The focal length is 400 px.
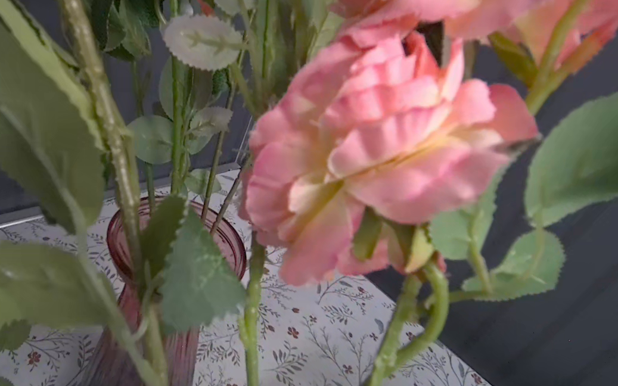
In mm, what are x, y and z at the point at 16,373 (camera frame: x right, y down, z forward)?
(-284, 167, 334)

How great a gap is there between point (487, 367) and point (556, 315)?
0.132m

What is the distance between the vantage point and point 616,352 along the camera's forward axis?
621 millimetres

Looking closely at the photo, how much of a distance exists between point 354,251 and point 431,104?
0.038 meters

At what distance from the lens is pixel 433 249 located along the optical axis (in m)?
0.120

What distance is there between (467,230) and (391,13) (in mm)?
57

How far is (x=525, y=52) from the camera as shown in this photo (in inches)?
5.14

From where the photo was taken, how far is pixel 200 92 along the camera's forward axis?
0.260 metres

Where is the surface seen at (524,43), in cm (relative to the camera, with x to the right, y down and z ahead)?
(5.4, -3.7, 12.4)

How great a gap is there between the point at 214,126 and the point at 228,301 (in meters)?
0.192

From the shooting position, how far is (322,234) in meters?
0.110

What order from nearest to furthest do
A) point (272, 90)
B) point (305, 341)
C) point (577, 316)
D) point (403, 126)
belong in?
point (403, 126)
point (272, 90)
point (305, 341)
point (577, 316)

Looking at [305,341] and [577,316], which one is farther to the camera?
[577,316]

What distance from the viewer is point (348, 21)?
0.128 m

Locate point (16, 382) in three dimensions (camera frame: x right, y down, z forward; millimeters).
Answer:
(-280, 172, 329)

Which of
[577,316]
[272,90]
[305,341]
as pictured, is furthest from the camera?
[577,316]

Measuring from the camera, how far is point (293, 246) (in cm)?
11.4

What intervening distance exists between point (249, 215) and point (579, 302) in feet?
2.094

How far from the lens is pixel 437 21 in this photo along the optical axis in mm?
113

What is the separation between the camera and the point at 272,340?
20.42 inches

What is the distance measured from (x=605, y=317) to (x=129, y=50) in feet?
2.157

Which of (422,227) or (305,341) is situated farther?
(305,341)
